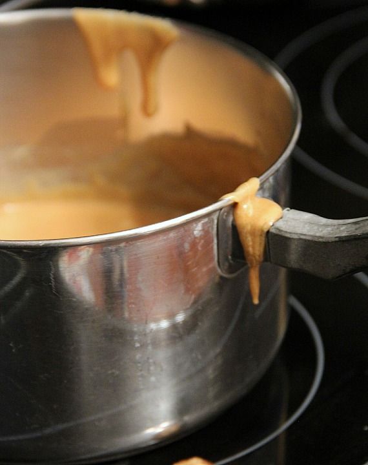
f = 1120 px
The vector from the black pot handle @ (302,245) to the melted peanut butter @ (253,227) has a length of 22 millimeters.
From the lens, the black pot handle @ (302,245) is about 466 millimeters away.
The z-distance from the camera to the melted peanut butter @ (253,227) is 466 millimeters.
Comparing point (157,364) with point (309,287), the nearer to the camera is point (157,364).
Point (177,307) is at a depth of 475 millimeters.
